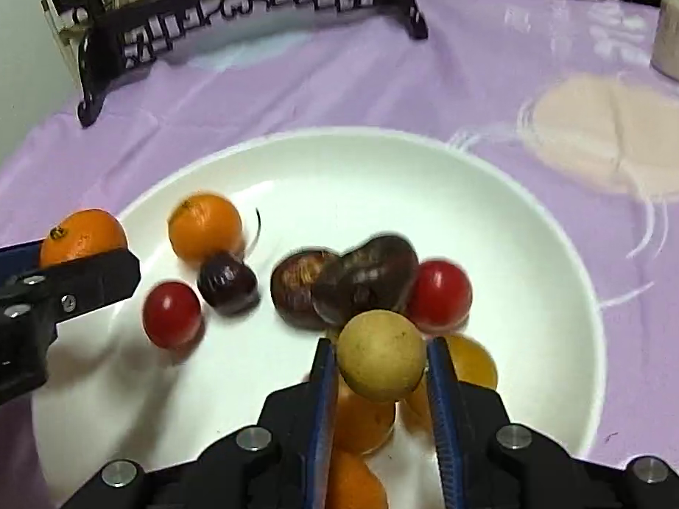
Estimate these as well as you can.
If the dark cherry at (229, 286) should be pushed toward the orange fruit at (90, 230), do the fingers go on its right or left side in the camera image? right
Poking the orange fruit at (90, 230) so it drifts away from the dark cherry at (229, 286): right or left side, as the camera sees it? right
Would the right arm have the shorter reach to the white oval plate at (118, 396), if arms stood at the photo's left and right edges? no
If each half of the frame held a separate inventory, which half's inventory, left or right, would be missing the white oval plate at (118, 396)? right
